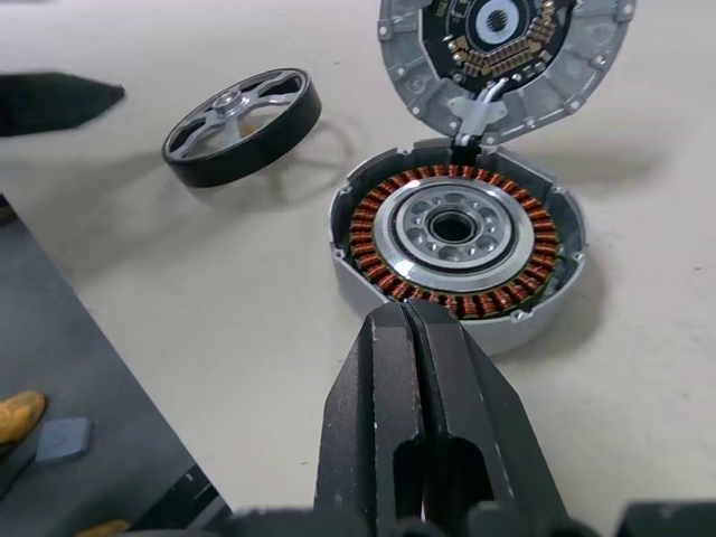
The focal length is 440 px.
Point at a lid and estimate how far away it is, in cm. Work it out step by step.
Pixel: (488, 69)
Edge pixels: (388, 72), (605, 72)
Size in pixels = 605 − 388 = 217 px
Actual size ≈ 8.4 cm
Depth = focal length × actual size / size in pixels = 440 × 8.4 / 217 = 17.0 cm
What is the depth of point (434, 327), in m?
0.08
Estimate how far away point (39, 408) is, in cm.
105.8
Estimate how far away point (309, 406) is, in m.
0.15
